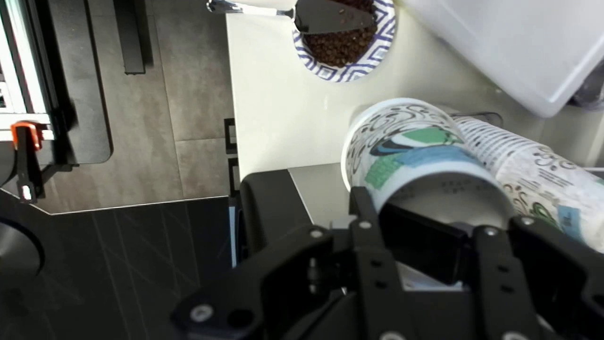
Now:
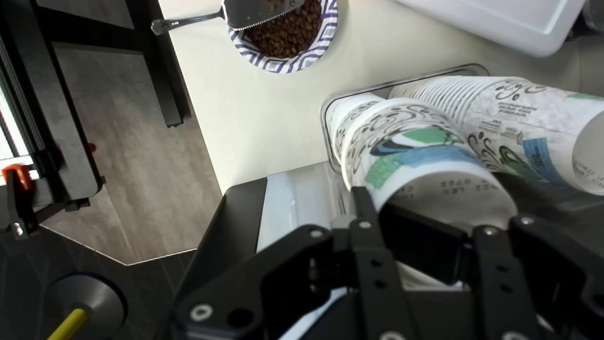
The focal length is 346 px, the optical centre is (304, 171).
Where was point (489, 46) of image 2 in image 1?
[492, 91]
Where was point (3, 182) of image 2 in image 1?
[7, 138]
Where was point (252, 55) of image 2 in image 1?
[309, 60]
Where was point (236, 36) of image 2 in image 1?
[299, 38]
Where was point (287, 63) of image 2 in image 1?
[337, 73]
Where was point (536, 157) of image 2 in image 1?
[567, 220]
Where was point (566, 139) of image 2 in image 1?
[597, 215]
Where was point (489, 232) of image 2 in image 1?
on the gripper
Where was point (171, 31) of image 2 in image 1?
[229, 14]
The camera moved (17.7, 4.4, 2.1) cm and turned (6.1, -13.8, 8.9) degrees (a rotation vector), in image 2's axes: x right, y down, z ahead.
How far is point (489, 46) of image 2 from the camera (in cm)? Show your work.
In image 1: (492, 91)
Lens distortion: small
Without the rotation = (492, 91) rotated by (-6.1, 13.8, -8.9) degrees = (596, 79)
Shift in x = 596 − 489 = 107 px
Pixels from centre = 596 − 304 = 292 px
Depth = (focal length × move right − pixels from centre × move ahead) / shift = (346 × 17.7 − 292 × 2.1) / 107 = (6124.2 − 613.2) / 107 = 5511 / 107 = 51.5 cm
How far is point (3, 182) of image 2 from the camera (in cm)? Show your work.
In image 1: (7, 138)
Lens distortion: small
Without the rotation = (7, 138) rotated by (-6.1, 13.8, -8.9) degrees = (130, 211)
Shift in x = 130 − 3 = 127 px
Pixels from centre = 130 − 304 = -174 px
Depth = (focal length × move right − pixels from centre × move ahead) / shift = (346 × 17.7 − (-174) × 2.1) / 127 = (6124.2 − (-365.4)) / 127 = 6489.6 / 127 = 51.1 cm
